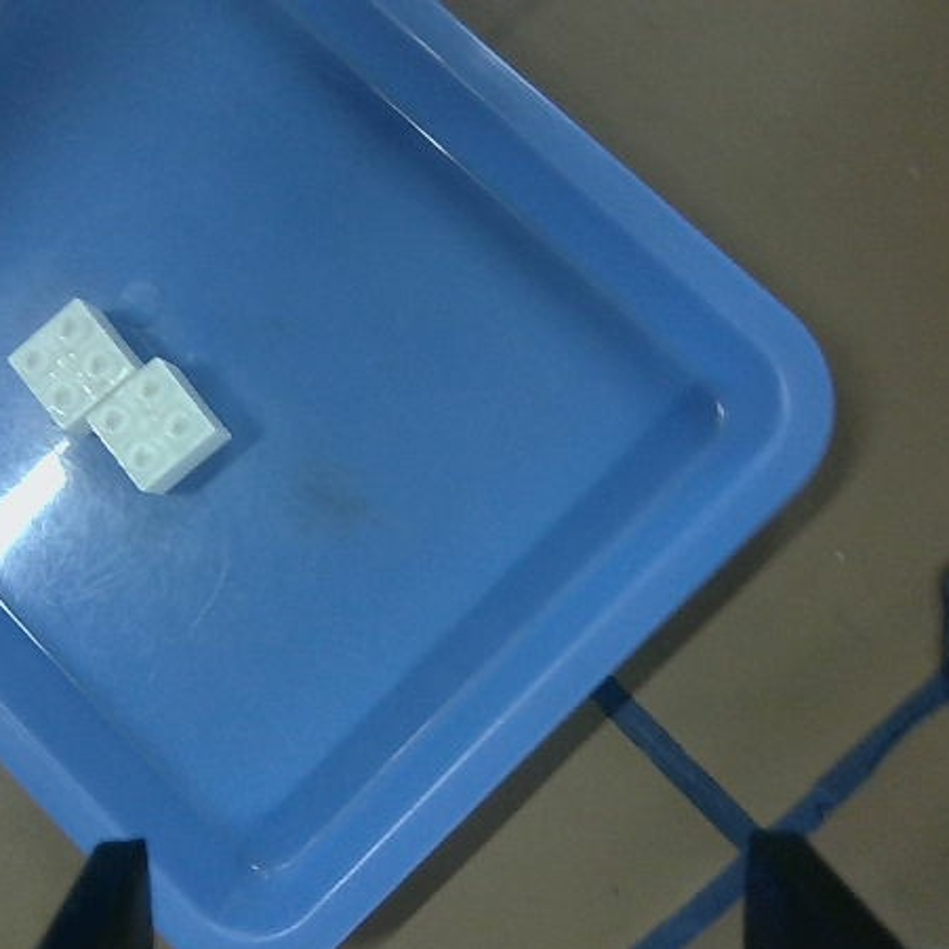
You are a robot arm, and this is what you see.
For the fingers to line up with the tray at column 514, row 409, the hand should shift 0.035 m right.
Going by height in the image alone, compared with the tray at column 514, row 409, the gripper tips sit lower.
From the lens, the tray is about 0.319 m away.
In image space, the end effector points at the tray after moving up.
